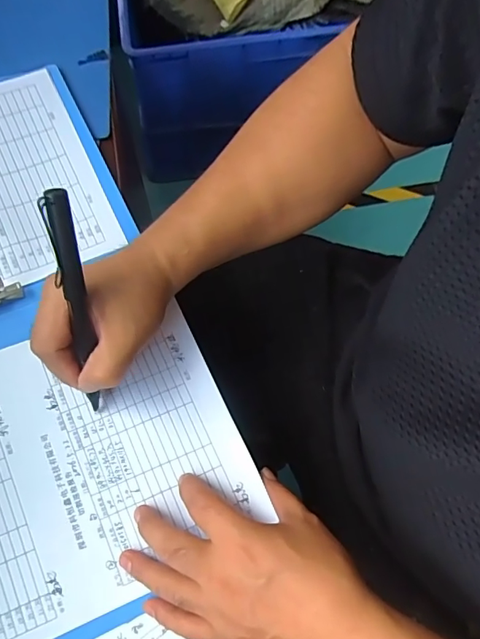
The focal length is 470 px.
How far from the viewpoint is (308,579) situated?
9.91 inches

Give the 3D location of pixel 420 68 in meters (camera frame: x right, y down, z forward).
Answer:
(0.095, -0.133, 0.289)

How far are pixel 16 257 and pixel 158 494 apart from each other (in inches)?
9.19

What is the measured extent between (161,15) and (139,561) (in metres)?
1.062

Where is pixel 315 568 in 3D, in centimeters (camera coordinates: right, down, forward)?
(4.2, 14.0, 25.5)

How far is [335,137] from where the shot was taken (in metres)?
0.346

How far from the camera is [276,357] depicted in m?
0.469

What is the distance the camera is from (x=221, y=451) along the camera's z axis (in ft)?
1.131

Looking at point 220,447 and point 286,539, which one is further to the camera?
point 220,447

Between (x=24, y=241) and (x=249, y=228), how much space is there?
197mm

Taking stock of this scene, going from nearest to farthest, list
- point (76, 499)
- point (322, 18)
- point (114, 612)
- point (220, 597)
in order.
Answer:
point (220, 597) → point (114, 612) → point (76, 499) → point (322, 18)

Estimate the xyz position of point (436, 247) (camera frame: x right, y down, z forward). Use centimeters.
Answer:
(11.0, -3.9, 29.1)

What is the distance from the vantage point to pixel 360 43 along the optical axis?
337 millimetres

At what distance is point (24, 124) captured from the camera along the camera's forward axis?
0.452 meters

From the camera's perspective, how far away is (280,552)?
260 mm

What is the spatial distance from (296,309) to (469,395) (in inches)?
8.91

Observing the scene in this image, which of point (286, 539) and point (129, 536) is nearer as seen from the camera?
point (286, 539)

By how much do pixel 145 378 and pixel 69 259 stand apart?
120 millimetres

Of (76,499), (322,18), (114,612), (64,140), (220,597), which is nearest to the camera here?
(220,597)

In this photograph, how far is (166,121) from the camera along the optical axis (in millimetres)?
1081

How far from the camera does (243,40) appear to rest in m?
0.936

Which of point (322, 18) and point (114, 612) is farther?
point (322, 18)

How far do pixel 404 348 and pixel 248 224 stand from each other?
0.139 metres
